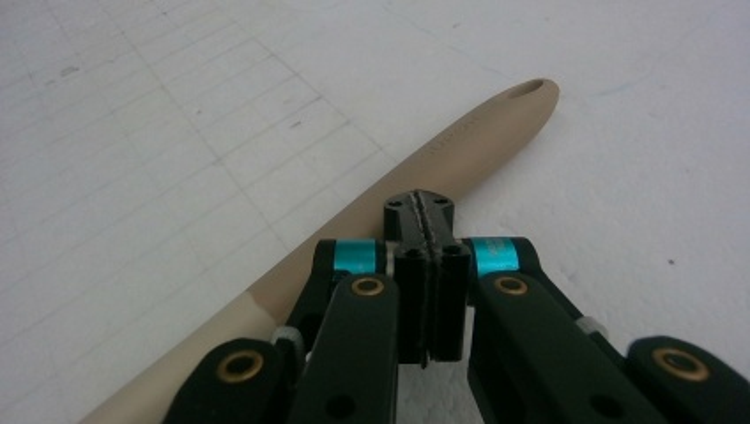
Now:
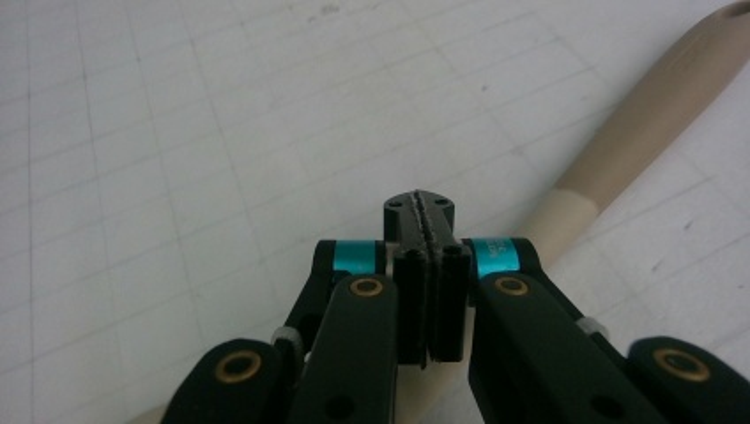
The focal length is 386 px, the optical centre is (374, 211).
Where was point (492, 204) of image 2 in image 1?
[186, 214]
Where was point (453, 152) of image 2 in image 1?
[159, 176]
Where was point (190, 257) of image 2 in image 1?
out of view
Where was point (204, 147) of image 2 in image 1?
out of view
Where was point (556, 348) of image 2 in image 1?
on the gripper
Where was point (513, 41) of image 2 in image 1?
[233, 65]
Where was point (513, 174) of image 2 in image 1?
[211, 182]
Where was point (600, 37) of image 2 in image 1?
[309, 46]
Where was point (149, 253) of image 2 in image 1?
out of view
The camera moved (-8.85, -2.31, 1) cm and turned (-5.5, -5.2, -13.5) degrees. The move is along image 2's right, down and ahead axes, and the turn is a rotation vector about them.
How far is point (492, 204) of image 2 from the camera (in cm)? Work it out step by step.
In image 1: (186, 214)
Lens distortion: small
Corrected for the turn = (186, 214) rotated by (5.5, 5.2, 13.5) degrees = (234, 139)
Disparity in x = 234 − 492 = -258 px
Pixels from centre = 234 − 374 = -140 px
Depth = (focal length × move right − pixels from centre × move ahead) / disparity = (386 × (-8.85) − (-140) × 1) / (-258) = (-3416.1 − (-140)) / (-258) = -3276.1 / (-258) = 12.7 cm
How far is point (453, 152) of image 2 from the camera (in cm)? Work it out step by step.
In image 1: (159, 176)
Lens distortion: small
Corrected for the turn = (159, 176) rotated by (5.5, 5.2, 13.5) degrees = (217, 97)
Disparity in x = 217 − 453 = -236 px
Pixels from centre = 217 − 374 = -157 px
Depth = (focal length × move right − pixels from centre × move ahead) / disparity = (386 × (-8.85) − (-157) × 1) / (-236) = (-3416.1 − (-157)) / (-236) = -3259.1 / (-236) = 13.8 cm
